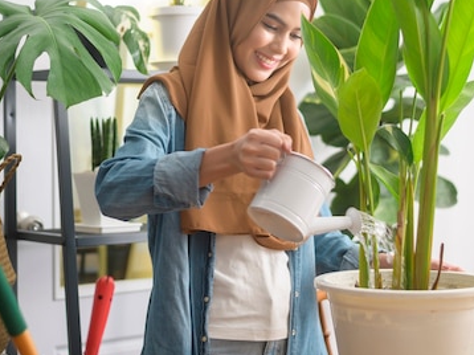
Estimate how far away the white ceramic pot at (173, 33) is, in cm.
265.0
